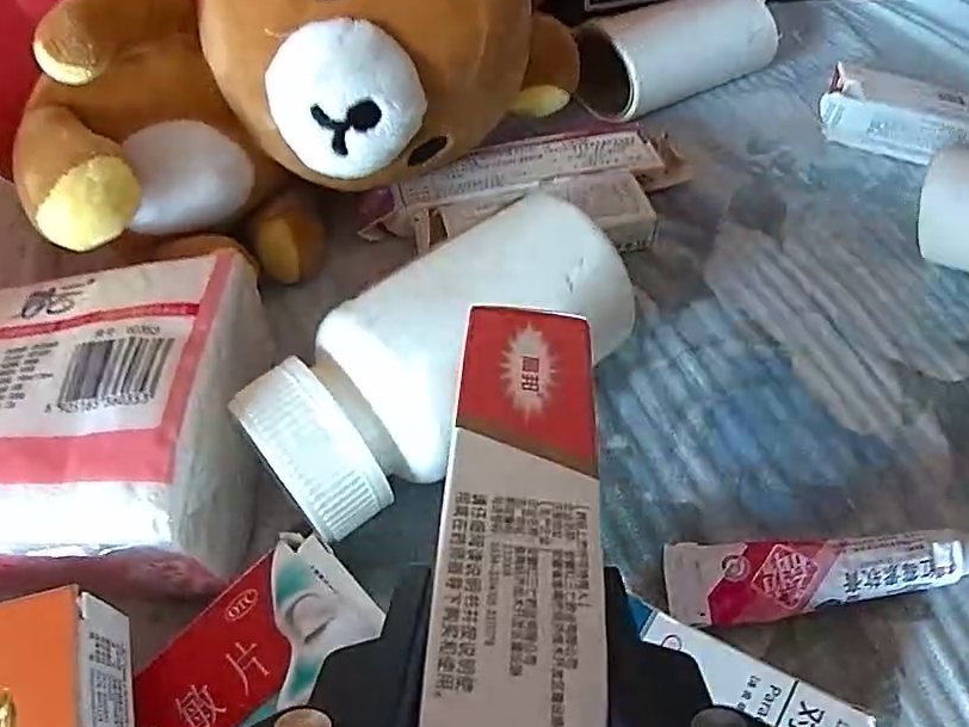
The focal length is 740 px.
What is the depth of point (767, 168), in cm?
28.1
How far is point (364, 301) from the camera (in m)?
0.17
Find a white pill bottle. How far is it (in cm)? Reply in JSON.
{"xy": [356, 416], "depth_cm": 16.3}
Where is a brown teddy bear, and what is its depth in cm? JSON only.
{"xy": [356, 32], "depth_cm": 17.0}
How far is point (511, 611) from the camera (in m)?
0.09
